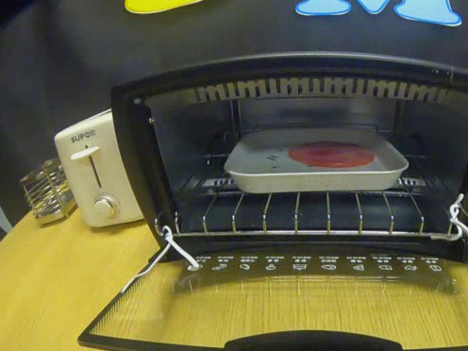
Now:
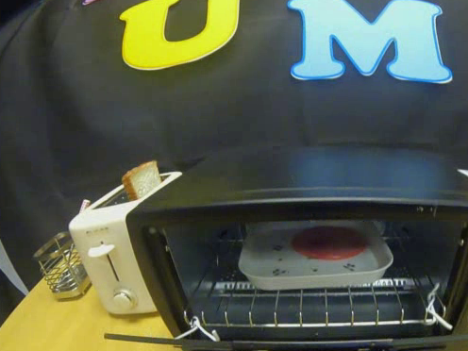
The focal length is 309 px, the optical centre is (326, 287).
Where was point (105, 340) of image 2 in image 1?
[81, 262]
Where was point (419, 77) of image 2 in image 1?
[428, 19]
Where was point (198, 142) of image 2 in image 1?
hidden
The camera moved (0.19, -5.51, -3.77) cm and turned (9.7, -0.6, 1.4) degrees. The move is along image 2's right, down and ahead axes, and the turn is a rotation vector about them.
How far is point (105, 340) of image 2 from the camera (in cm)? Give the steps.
Match in image 1: (81, 262)
Lens distortion: too large to triangulate
Depth by eye ≈ 30.8 cm
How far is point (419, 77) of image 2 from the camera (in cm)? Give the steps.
Match in image 1: (428, 19)
Lens distortion: too large to triangulate
Depth by eye ≈ 50.8 cm
